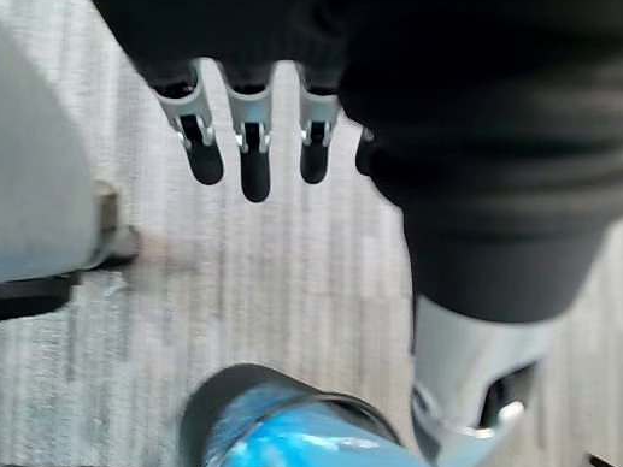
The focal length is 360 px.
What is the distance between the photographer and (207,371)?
0.488 metres

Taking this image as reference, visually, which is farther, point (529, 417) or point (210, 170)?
point (529, 417)

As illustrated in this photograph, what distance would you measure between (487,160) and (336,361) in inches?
22.41

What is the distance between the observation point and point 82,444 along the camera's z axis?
420 mm

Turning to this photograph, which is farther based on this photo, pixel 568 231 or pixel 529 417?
pixel 529 417

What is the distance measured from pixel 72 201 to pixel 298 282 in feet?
1.392

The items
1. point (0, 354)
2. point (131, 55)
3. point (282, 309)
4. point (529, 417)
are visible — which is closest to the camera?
point (131, 55)

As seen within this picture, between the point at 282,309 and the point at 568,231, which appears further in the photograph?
the point at 282,309

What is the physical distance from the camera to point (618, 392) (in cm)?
89.9

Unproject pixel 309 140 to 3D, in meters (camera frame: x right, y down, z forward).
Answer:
(-0.001, -0.041, 0.163)

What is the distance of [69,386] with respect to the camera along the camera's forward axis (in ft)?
1.377

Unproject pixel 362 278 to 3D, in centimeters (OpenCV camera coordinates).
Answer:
(8.5, 7.6, 60.9)

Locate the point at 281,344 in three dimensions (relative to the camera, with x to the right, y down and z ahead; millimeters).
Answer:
(-45, 167, 536)

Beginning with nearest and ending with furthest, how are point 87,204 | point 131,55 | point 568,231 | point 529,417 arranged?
1. point 568,231
2. point 131,55
3. point 87,204
4. point 529,417

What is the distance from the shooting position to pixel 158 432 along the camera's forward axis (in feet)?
1.494

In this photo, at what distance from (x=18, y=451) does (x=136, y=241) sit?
0.914ft

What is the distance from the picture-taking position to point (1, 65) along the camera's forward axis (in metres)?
0.106

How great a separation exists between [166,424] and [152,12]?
0.518 meters

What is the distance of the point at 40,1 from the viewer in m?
0.448

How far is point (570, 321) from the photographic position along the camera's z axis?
83.2cm

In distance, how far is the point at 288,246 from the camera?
55.8 centimetres

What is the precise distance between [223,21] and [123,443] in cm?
53.2

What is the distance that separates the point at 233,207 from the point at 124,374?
26.4 centimetres
